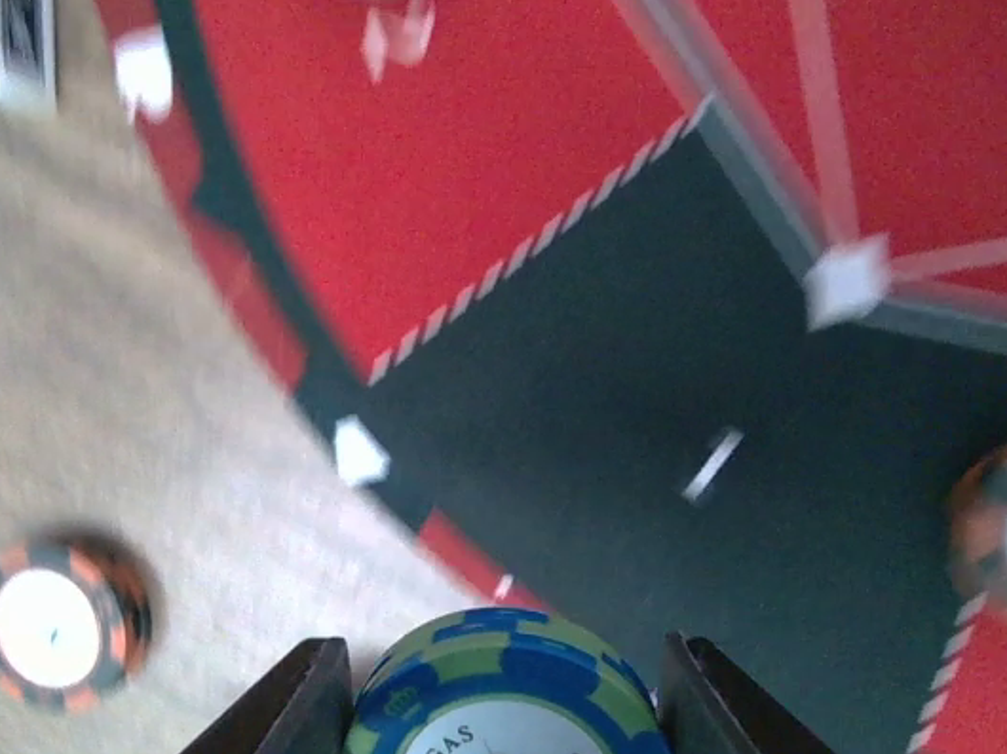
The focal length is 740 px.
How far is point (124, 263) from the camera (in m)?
0.168
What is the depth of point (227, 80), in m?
0.158
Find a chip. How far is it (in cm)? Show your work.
Location: (502, 751)
Endpoints: (348, 738), (662, 738)
Apparent size = 662 - 348 = 314 px
Real size ≈ 3.6 cm
Distance from the camera = focal length × real size / apparent size = 740 × 3.6 / 314 = 8.5 cm
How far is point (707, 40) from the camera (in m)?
0.146
